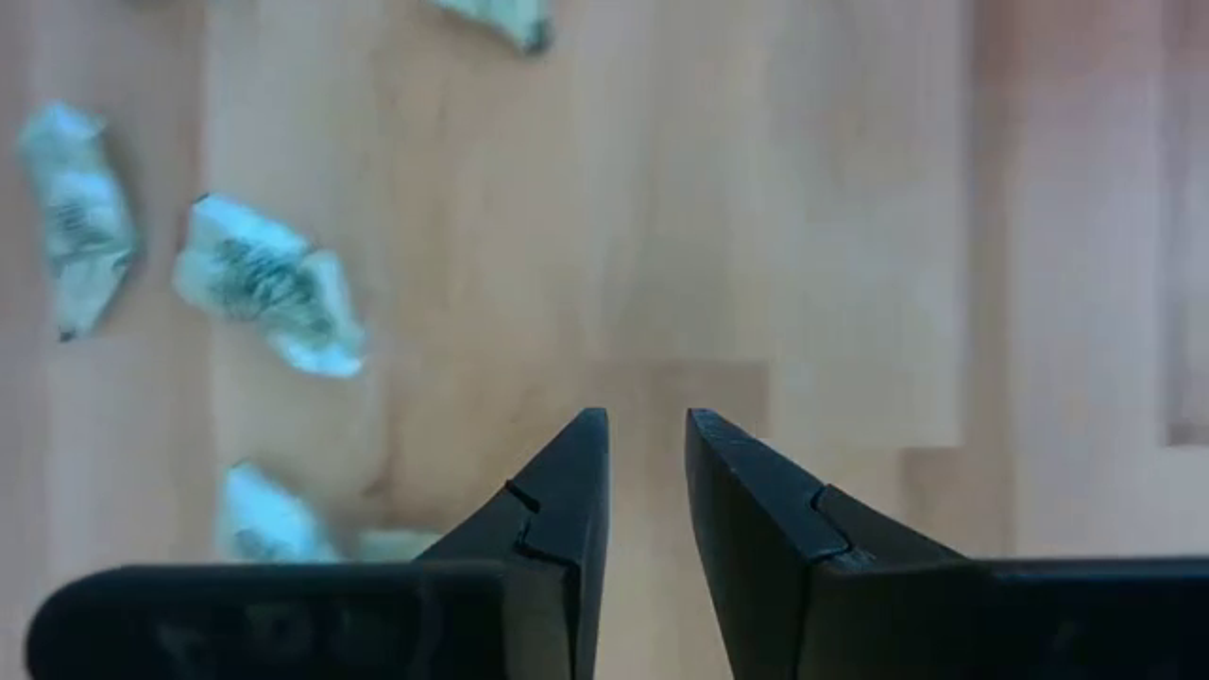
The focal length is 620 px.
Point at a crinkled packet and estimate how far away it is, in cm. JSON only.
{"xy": [89, 237], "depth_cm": 14.0}
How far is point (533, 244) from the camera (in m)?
0.14
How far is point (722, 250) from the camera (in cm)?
13.7
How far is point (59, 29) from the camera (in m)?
0.15
